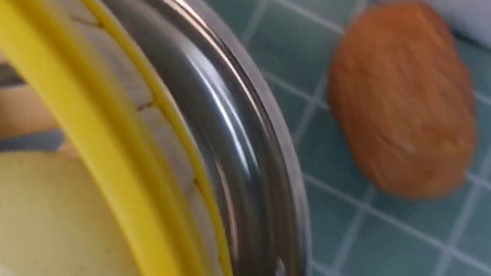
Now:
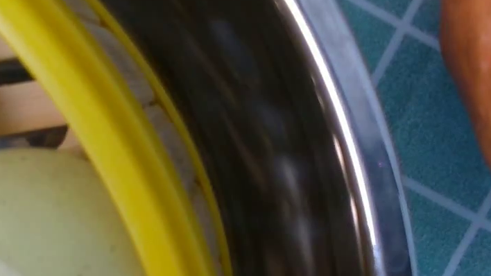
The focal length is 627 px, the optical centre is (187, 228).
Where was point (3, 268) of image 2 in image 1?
moved
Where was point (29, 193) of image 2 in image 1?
moved
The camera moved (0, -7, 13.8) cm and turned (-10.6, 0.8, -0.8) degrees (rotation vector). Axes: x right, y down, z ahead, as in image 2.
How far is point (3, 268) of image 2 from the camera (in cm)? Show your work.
In image 1: it moved, so can't triangulate
Estimated depth ≈ 9.5 cm
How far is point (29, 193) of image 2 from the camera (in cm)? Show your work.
In image 1: it moved, so can't triangulate
Estimated depth ≈ 9.8 cm
